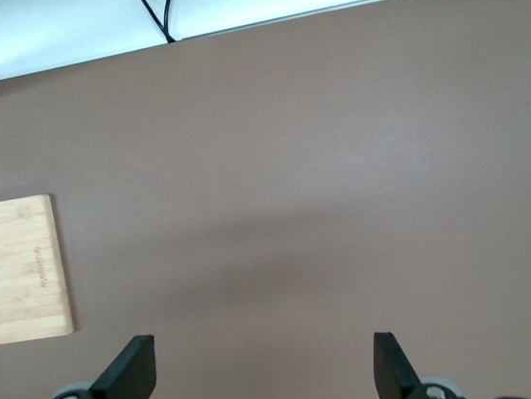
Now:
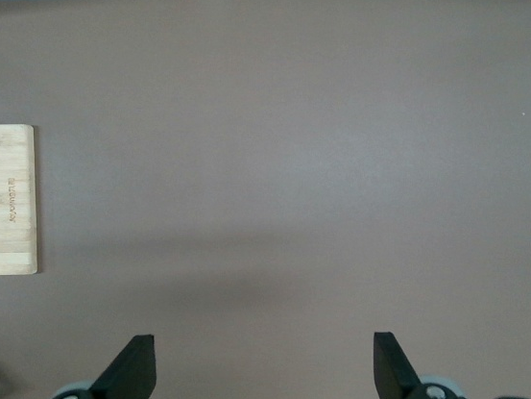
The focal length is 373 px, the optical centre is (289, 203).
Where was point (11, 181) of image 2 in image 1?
[37, 249]
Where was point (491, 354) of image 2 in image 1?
out of view
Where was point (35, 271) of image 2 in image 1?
[71, 331]
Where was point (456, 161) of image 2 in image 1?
[467, 166]
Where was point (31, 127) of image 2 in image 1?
[47, 195]
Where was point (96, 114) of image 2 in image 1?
[104, 174]
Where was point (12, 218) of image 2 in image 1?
[43, 284]
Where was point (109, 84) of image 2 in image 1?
[112, 143]
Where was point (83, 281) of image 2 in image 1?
[116, 334]
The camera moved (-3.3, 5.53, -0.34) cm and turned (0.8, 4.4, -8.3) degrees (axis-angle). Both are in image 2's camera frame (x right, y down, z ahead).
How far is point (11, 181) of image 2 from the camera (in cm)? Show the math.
Same point in image 1: (37, 249)
Lens distortion: small
With the camera's turn undone = (37, 249) rotated by (-0.8, -4.4, 8.3) degrees = (-12, 216)
Disparity in y = 216 - 181 = 35 px
Pixels from centre = 216 - 203 = 13 px
Depth = (focal length * move down - pixels from centre * move ahead) / disparity = (373 * 5.53 - 13 * (-0.34)) / 35 = (2062.69 - (-4.42)) / 35 = 2067.11 / 35 = 59.1 cm
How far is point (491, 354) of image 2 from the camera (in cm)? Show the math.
Same point in image 1: out of view, so can't triangulate
Estimated depth ≈ 60.2 cm
